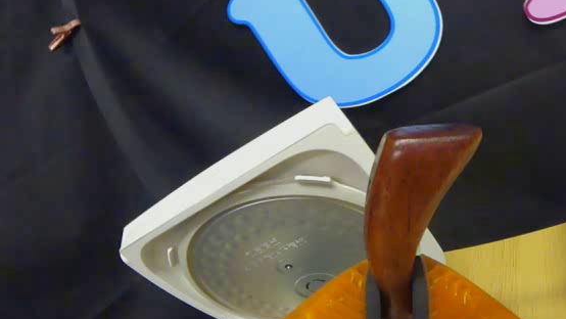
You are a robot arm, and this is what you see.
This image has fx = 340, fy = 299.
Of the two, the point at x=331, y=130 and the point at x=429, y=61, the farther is the point at x=429, y=61.
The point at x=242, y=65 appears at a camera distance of 58.6 cm.
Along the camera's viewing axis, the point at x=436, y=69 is 41.2 cm out.
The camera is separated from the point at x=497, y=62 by 36.0 cm.
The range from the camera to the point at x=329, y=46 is 46.8 cm.
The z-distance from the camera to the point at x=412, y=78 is 43.4 cm.
